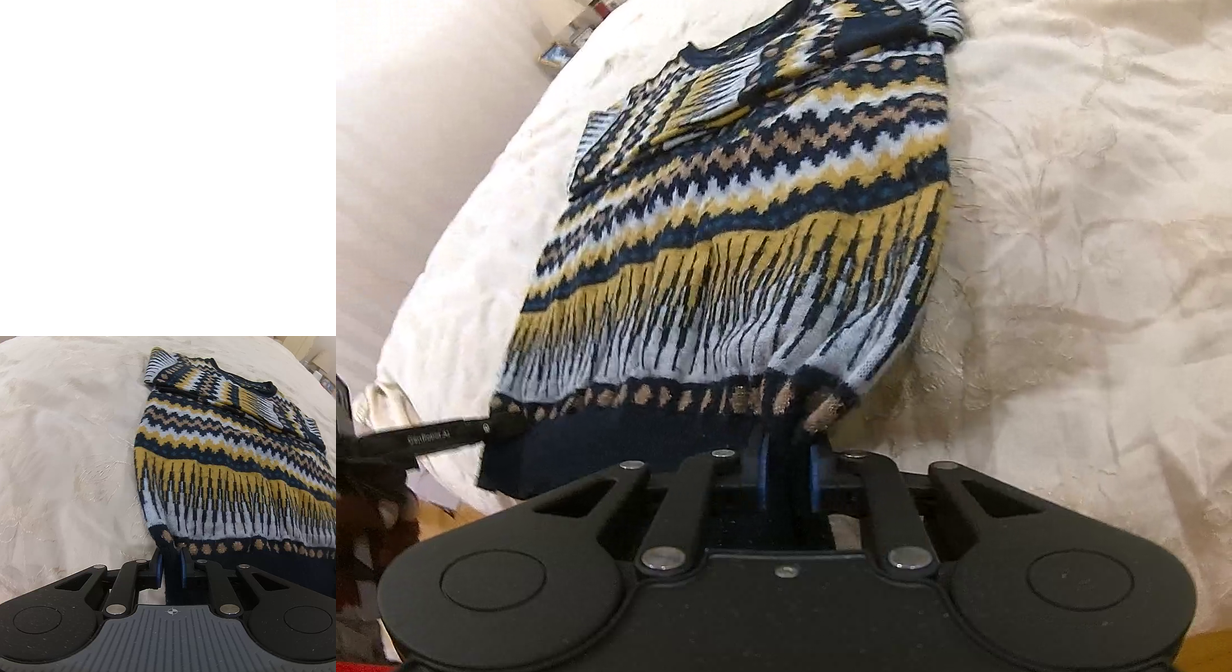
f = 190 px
> Check which of the cream bedspread at pixel column 45, row 452 and the knitted sweater at pixel column 226, row 470 is farther from the camera.
The knitted sweater.
> distance from camera to the surface at column 219, row 411, in meters?
0.264 metres.
> What depth would a depth sensor at the camera report for the surface at column 60, row 601, in meters?
0.061 metres.
